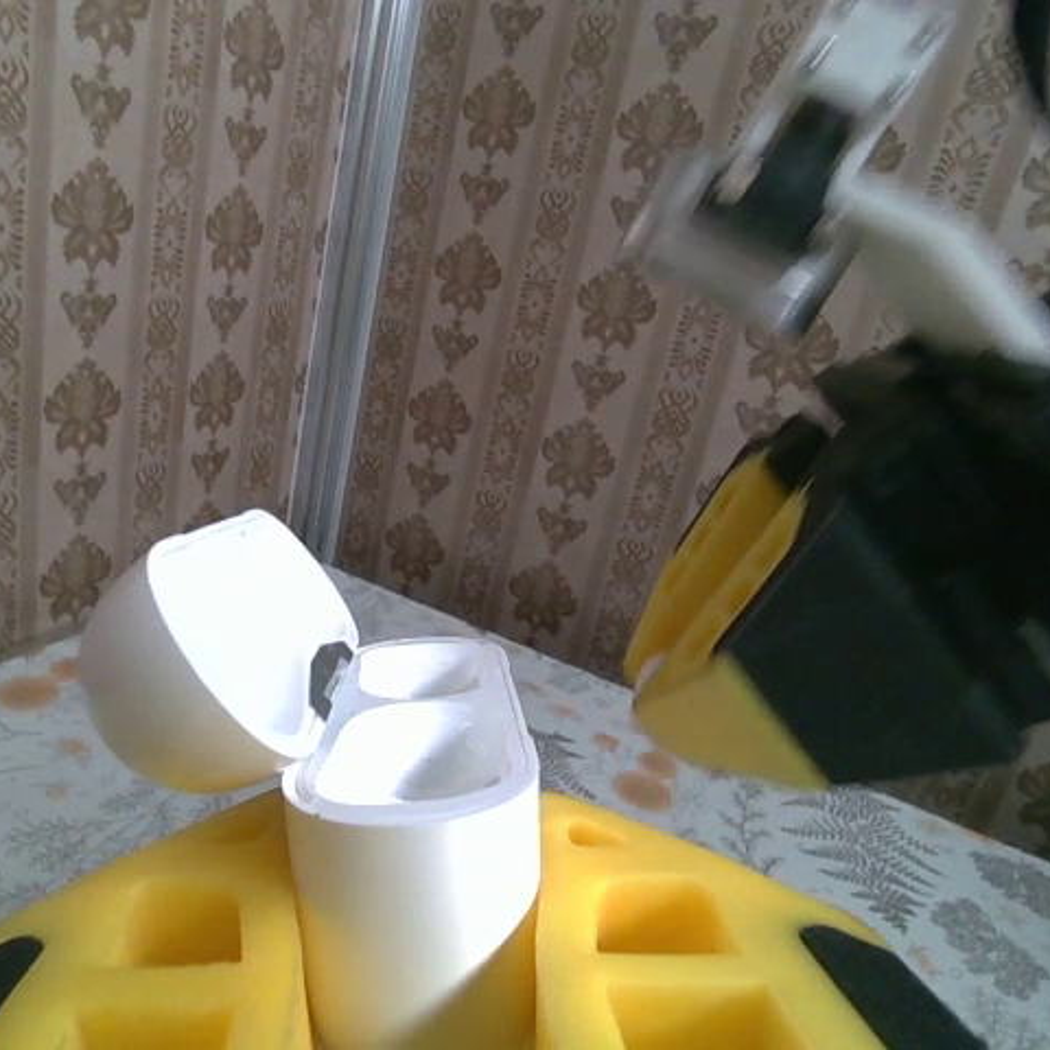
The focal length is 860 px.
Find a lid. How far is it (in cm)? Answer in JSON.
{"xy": [213, 646], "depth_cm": 6.6}
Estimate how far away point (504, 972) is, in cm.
6.5
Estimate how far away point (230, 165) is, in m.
0.671
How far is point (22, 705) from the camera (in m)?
0.537
